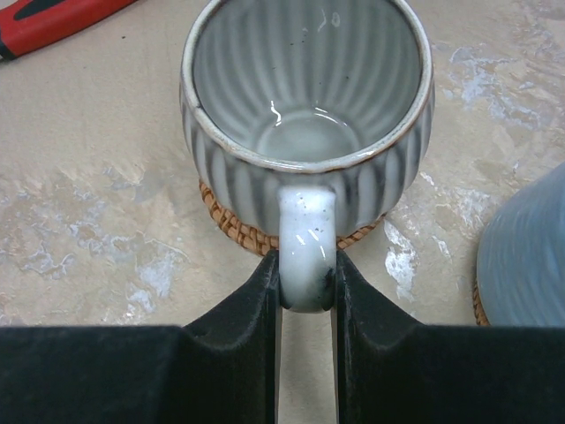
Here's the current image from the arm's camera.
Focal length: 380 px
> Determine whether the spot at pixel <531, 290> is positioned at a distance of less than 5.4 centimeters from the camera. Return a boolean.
False
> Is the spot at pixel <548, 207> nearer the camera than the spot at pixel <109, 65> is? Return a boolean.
True
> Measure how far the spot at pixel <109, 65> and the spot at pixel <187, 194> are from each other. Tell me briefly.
The distance is about 10.4 centimeters.
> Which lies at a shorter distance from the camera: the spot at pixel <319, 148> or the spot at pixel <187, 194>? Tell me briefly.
Looks like the spot at pixel <319, 148>.
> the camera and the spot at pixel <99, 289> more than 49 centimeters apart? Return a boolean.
False
